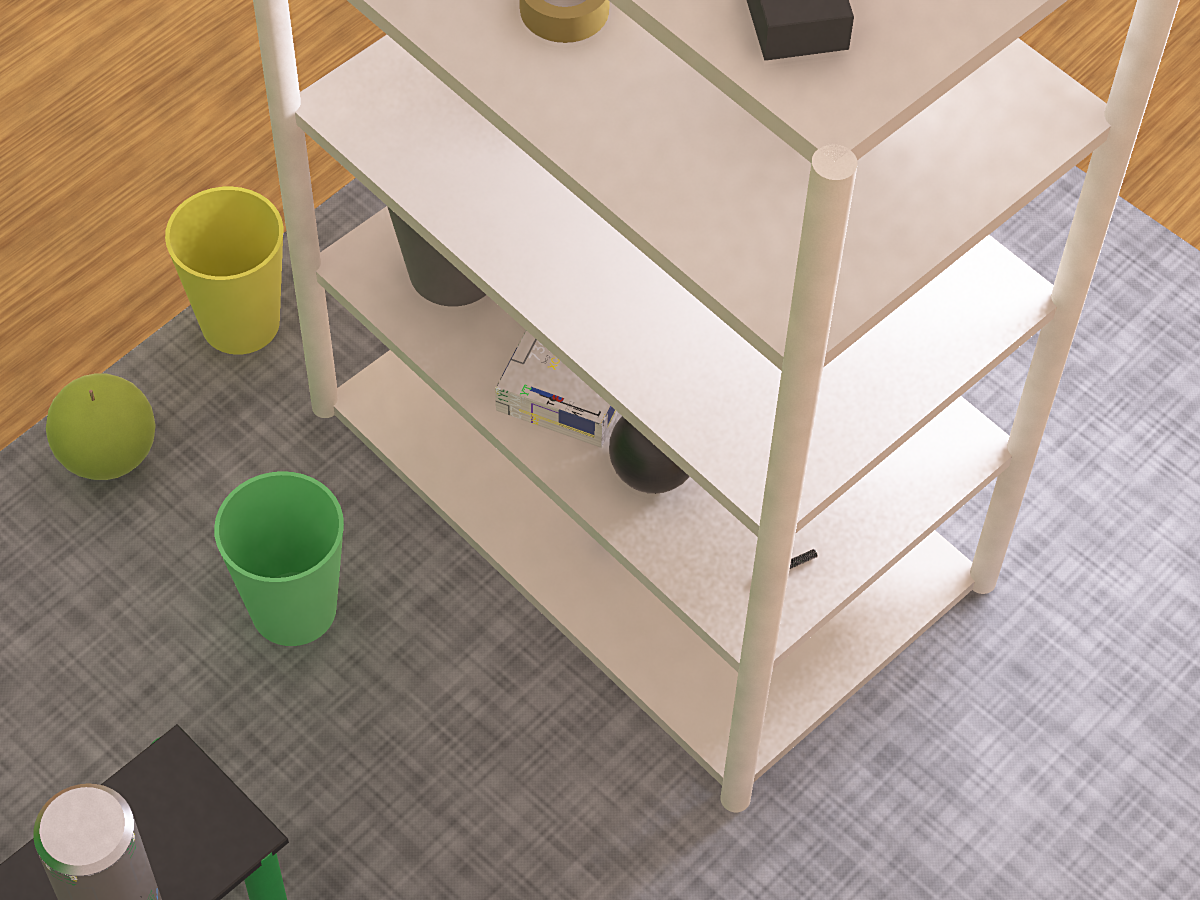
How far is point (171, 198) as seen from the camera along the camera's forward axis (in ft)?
8.689

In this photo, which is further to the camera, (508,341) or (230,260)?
(230,260)

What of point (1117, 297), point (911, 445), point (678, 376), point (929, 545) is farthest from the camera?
point (1117, 297)

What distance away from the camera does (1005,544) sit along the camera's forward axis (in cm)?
165.7

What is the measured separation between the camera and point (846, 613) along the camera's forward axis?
1.687 metres

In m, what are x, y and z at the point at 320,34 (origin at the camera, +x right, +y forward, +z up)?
(-0.317, 2.779, 0.471)

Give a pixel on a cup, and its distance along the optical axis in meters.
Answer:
[230, 248], 1.800 meters

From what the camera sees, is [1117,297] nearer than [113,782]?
No

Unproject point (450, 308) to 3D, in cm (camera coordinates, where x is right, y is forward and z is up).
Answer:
(-9.9, 162.0, 9.4)

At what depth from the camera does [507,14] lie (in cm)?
132.7

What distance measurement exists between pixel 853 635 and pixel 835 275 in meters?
0.594

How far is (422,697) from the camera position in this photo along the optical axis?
65.35 inches

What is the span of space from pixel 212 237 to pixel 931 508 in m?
0.580

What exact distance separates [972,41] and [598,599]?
2.203ft

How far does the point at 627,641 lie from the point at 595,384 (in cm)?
32.1

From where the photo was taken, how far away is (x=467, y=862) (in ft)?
5.236

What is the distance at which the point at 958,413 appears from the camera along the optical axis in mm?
1583

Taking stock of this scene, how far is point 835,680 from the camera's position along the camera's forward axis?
1.659 meters
